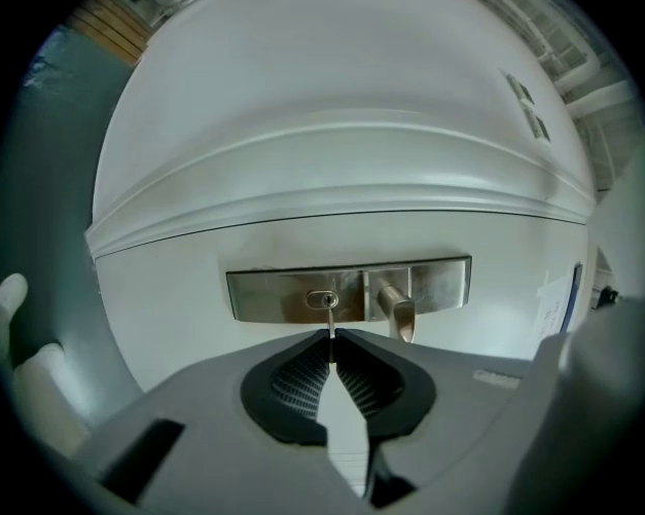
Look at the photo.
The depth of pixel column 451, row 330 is 17.5 cm.
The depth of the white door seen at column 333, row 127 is 13.2 cm.
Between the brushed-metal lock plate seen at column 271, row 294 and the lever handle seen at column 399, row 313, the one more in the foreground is the lever handle.
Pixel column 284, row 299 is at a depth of 17.5 cm.
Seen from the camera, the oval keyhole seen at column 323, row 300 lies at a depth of 17.1 cm.
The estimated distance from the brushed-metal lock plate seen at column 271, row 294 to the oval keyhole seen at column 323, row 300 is 6.2 cm.
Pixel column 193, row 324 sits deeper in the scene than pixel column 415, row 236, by 3.9 cm.
